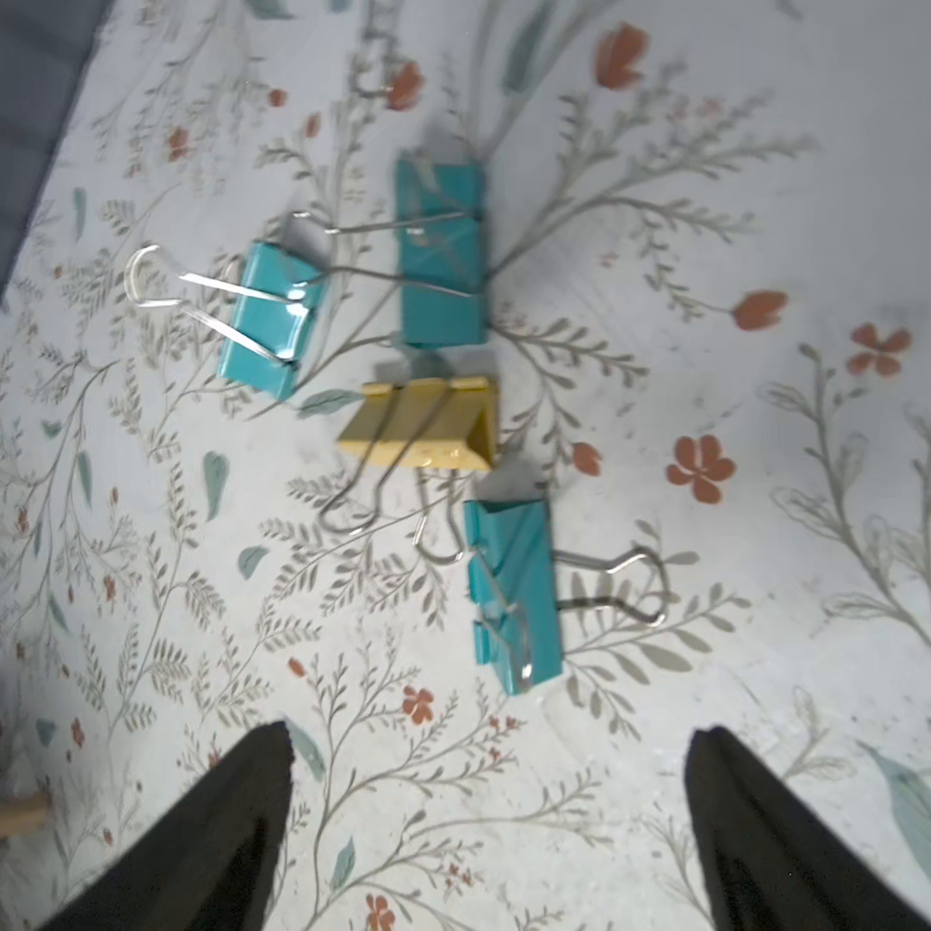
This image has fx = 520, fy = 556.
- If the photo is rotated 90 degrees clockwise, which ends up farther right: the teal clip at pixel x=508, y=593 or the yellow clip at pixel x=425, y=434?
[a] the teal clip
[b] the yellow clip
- [b]
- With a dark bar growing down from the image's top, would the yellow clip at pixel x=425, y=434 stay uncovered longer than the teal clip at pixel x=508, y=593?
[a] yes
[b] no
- [b]
